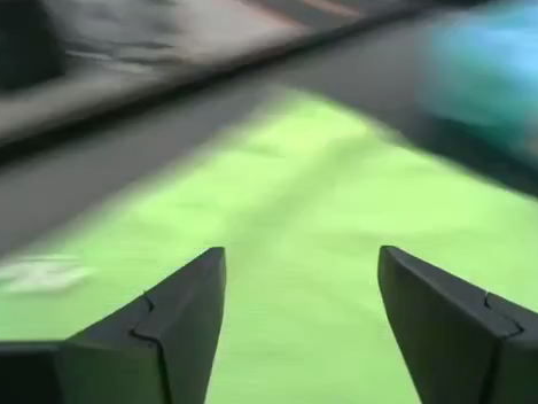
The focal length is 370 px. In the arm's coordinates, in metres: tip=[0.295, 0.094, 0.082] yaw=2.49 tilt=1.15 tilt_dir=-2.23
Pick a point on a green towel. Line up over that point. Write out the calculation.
Green towel: pixel (309, 191)
Where the gripper would land: (288, 387)
Offset right in the picture: about 0.019 m
Offset up in the picture: about 0.138 m
Picture right, in the arm's axes = (cos(yaw), sin(yaw)) = (cos(2.49), sin(2.49)) = (-0.795, 0.606)
Picture up, in the arm's axes = (-sin(yaw), cos(yaw)) = (-0.606, -0.795)
Move = offset right * picture right + offset up * picture up = 0.019 * (-0.795, 0.606) + 0.138 * (-0.606, -0.795) = (-0.099, -0.098) m
Goal = tip + move = (0.295, 0.094) + (-0.099, -0.098) = (0.196, -0.004) m
Length of the move = sqrt((-0.099)^2 + (-0.098)^2) = 0.139 m
Lined up already (within 0.02 m)? 0.139 >= 0.02, so no
